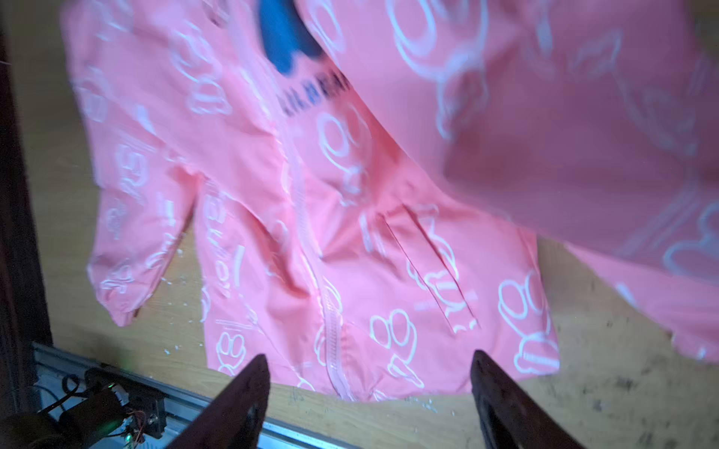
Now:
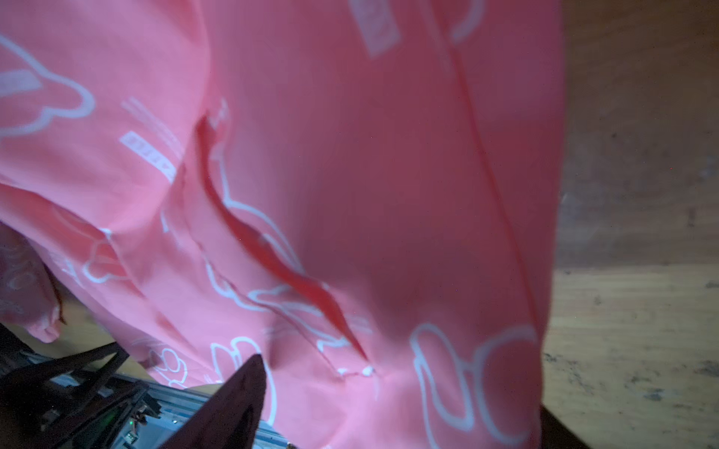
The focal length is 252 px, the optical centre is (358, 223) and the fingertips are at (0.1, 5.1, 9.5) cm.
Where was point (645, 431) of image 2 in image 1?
[597, 442]
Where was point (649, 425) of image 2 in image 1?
[599, 436]
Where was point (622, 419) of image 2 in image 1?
[583, 430]
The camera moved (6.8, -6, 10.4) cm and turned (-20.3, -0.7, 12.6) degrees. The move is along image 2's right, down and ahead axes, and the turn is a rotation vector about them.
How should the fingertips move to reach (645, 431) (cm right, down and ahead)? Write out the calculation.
In image 1: (597, 442)
Lens distortion: small
Without the rotation = (597, 442) rotated by (20.3, 0.7, -12.6) degrees = (588, 276)
Disparity in y = 276 - 431 = -155 px
Pixels from centre = 276 - 223 = 53 px
Depth = (focal length * move down - pixels from centre * move ahead) / disparity = (252 * (-6) - 53 * 10.4) / (-155) = (-1512 - 551.2) / (-155) = -2063.2 / (-155) = 13.3 cm
Right of the camera ~ 15.2 cm
Down from the camera ~ 10.3 cm
From the fingertips = (right, down, depth) - fingertips = (15.2, 10.3, 13.3) - (0.1, 5.1, 9.5) = (15.1, 5.2, 3.8) cm
If I closed now, would that point be between the fingertips? no
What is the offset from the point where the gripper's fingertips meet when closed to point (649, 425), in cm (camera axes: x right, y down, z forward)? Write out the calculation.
In image 1: (599, 436)
Lens distortion: small
Without the rotation = (599, 436) rotated by (20.3, 0.7, -12.6) degrees = (591, 271)
Disparity in y = 271 - 425 = -154 px
Pixels from centre = 271 - 223 = 48 px
Depth = (focal length * move down - pixels from centre * move ahead) / disparity = (252 * (-6) - 48 * 10.4) / (-154) = (-1512 - 499.2) / (-154) = -2011.2 / (-154) = 13.1 cm
Right of the camera ~ 15.2 cm
Down from the camera ~ 9.8 cm
From the fingertips = (right, down, depth) - fingertips = (15.2, 9.8, 13.1) - (0.1, 5.1, 9.5) = (15.1, 4.7, 3.6) cm
If I closed now, would that point be between the fingertips? no
